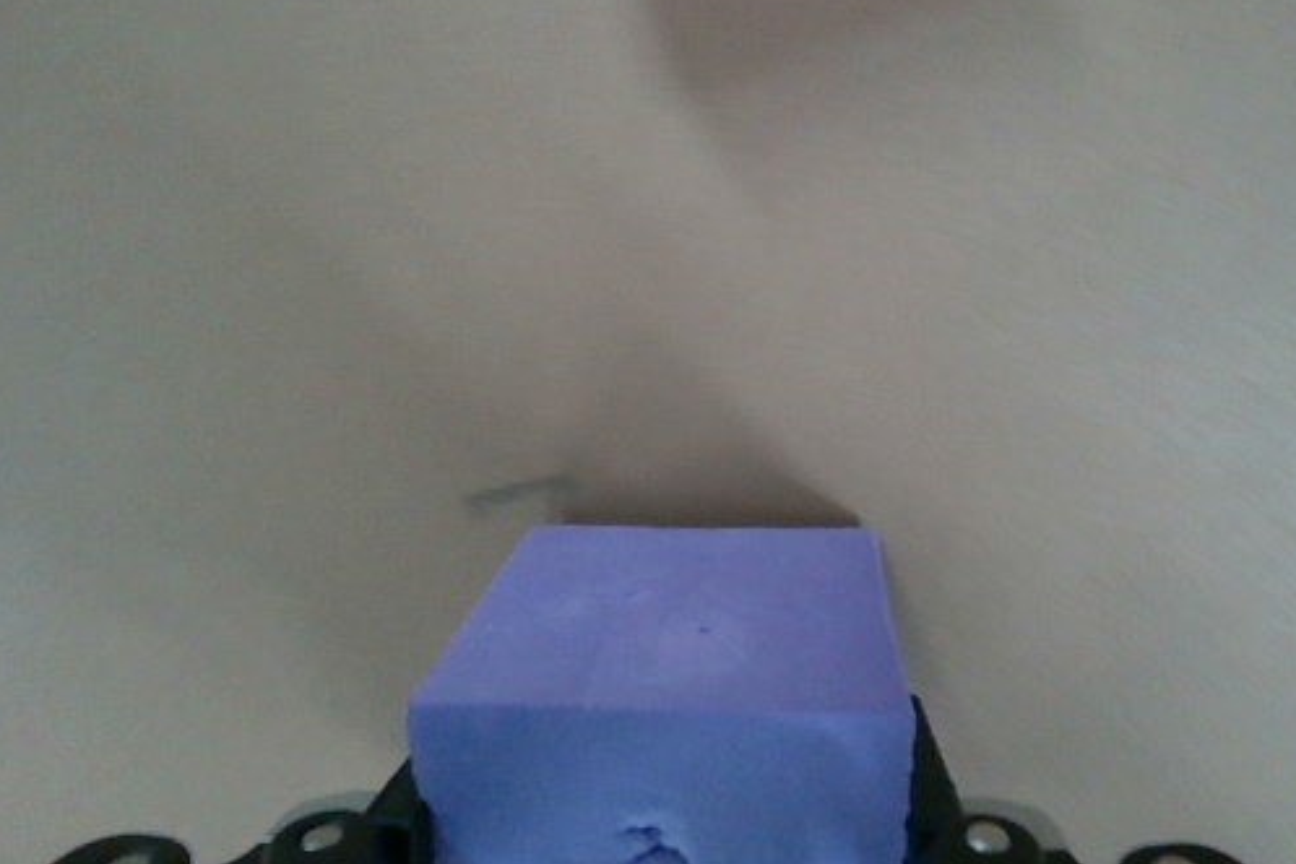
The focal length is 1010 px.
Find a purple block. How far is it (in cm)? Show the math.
Location: (664, 724)
Opposite edges: (415, 767), (909, 767)
Size in pixels = 909 - 415 = 494 px
True size: about 5.8 cm
Distance = focal length * true size / size in pixels = 1010 * 5.8 / 494 = 11.9 cm
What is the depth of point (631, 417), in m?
0.17
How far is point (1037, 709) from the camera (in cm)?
18.0
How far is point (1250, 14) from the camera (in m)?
0.15
